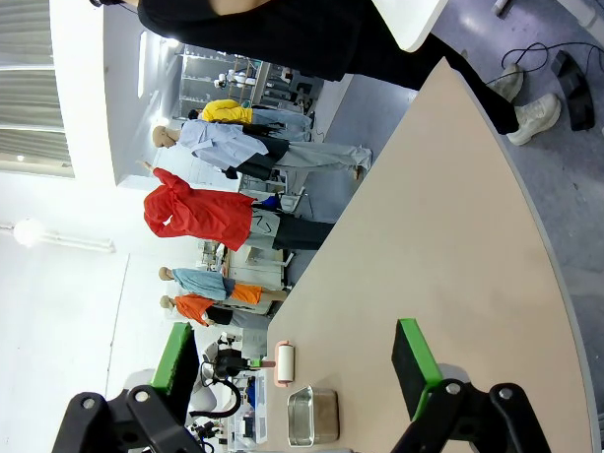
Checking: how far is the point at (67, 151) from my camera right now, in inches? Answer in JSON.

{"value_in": 168.2}

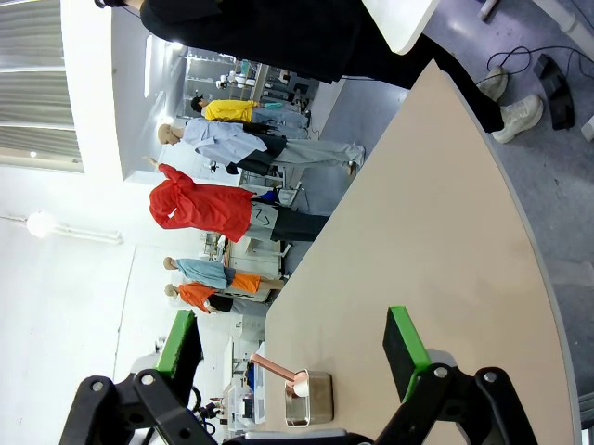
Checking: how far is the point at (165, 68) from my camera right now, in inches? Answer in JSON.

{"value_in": 174.6}

